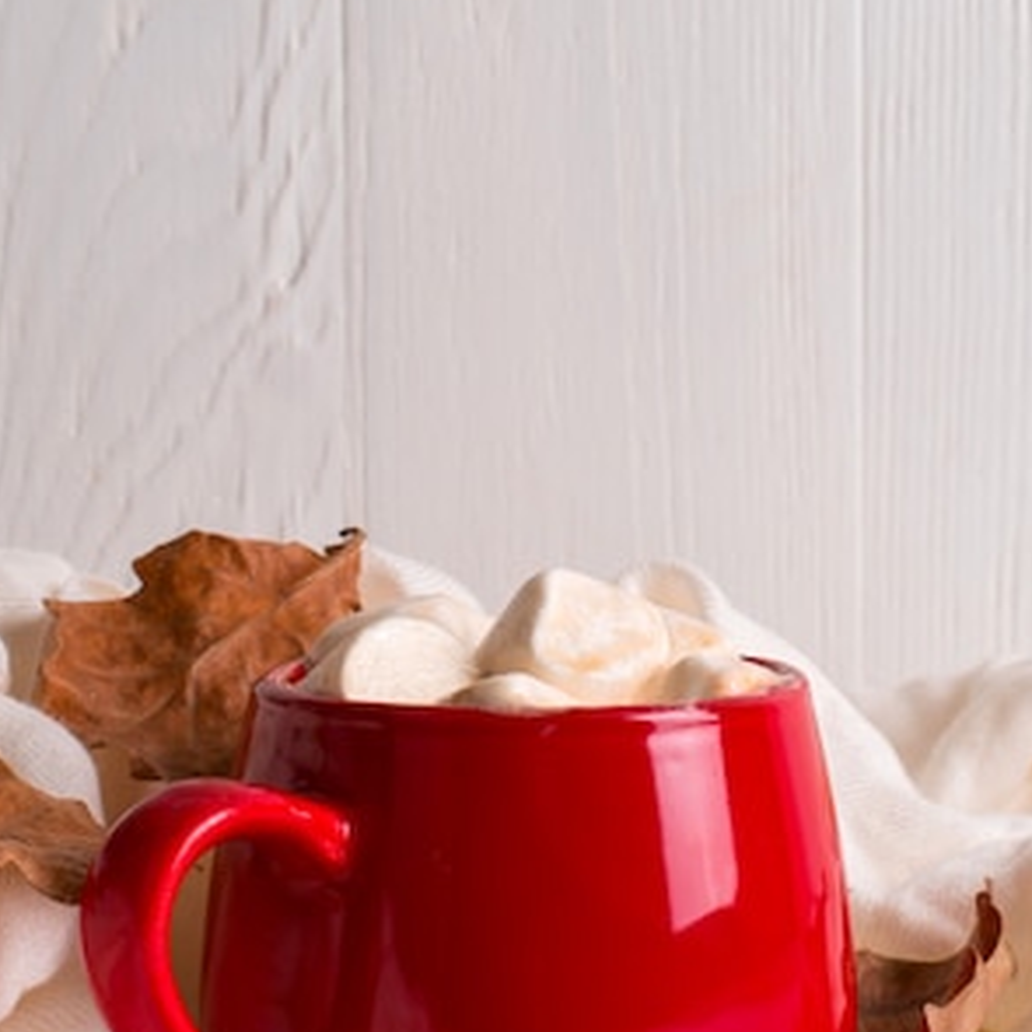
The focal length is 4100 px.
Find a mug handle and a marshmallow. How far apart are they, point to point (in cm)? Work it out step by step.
Mug handle: at (159, 995), depth ≈ 61.7 cm
Marshmallow: at (578, 638), depth ≈ 65.4 cm
Difference across the image ≈ 8.1 cm
Depth difference = 65.4 - 61.7 = 3.7 cm
Straight-line distance = √(difference across the image² + depth difference²) = √(8.1² + 3.7²) = 8.9 cm
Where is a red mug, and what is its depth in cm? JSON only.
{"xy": [502, 977], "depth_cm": 62.7}
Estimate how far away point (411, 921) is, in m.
0.630
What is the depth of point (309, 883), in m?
0.638
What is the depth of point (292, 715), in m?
0.647
